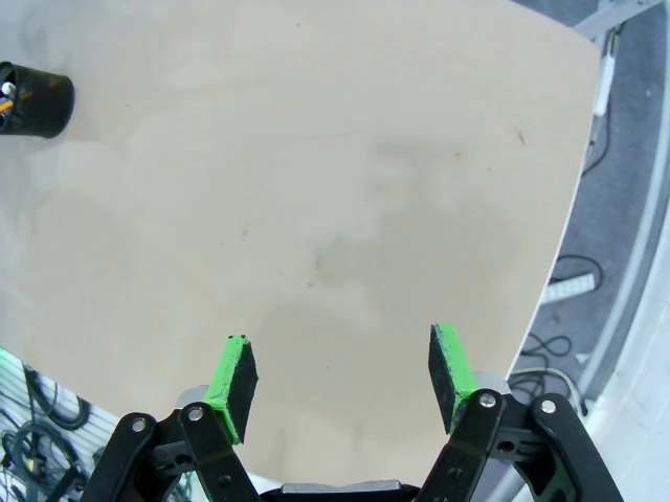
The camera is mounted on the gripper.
The actual distance between the holder at 34,100 and the point at 398,278 is close to 42.0 centimeters.
Looking through the camera, the point at 291,352 is about 37.4 centimeters away.
In camera coordinates, the point at 488,186 has a depth of 32.8 centimeters.
Measured from the camera, the holder at 34,100 is 27.8 centimeters away.
The image puts the point at 387,258 at a depth of 34.8 centimeters.
From the viewpoint of this photo, the point at 373,404 is 37.9 centimeters away.
The z-distance from the camera to the point at 526,120 is 31.2 centimeters.
